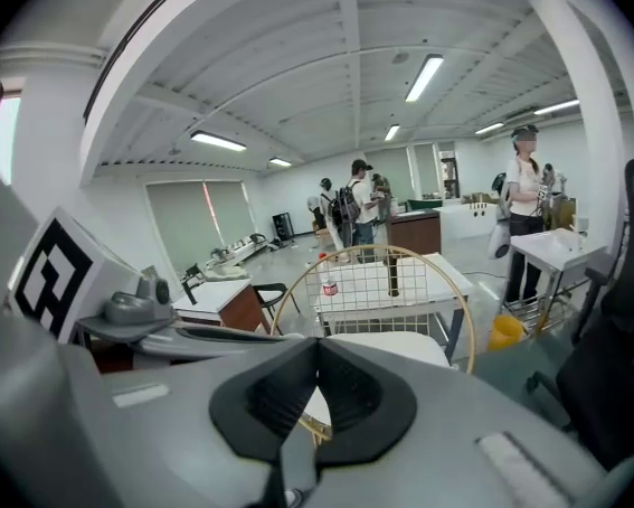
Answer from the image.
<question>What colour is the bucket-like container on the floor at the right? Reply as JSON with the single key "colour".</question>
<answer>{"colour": "yellow"}</answer>
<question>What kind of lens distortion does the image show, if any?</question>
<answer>Wide-angle fisheye distortion</answer>
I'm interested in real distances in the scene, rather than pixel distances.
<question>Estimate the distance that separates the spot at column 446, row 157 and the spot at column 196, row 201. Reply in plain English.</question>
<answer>About 7.56 m, straight-line.</answer>
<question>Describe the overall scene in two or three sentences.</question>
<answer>A gripper with dark jaws is in the foreground of a large white-walled indoor room with several desks and chairs. A chair with a gold-coloured wire back stands just beyond it, in front of a white table. Several people are standing further back, including one in a cap and light top on the right.</answer>
